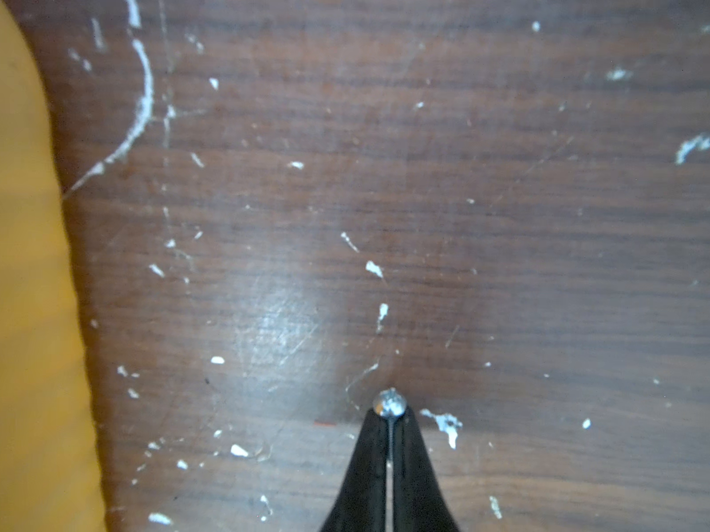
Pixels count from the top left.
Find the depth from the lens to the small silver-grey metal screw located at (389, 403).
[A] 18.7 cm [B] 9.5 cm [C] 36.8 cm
B
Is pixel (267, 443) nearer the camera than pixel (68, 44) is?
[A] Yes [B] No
B
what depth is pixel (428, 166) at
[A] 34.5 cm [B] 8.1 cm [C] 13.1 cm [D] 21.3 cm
B
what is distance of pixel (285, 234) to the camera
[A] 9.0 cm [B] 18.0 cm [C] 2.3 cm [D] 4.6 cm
A
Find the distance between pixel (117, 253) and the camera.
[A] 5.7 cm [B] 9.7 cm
B
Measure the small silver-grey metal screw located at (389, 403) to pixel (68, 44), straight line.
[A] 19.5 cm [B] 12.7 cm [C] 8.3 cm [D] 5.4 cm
B
